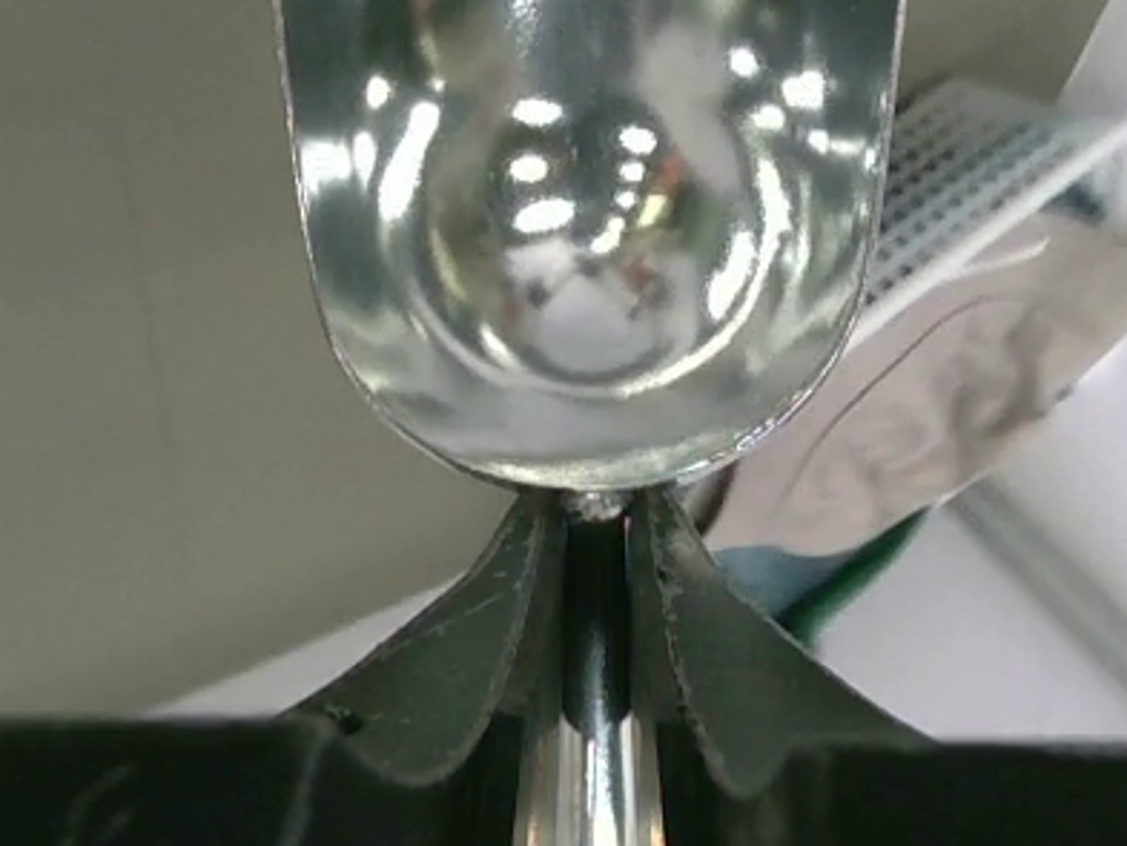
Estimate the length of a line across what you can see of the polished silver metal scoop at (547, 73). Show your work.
Physical size ≈ 6.2 cm
Opposite edges: (288, 73), (893, 73)
Apparent size = 893 - 288 = 605 px
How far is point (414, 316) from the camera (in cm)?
12.0
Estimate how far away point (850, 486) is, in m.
0.603
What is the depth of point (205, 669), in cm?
54.4
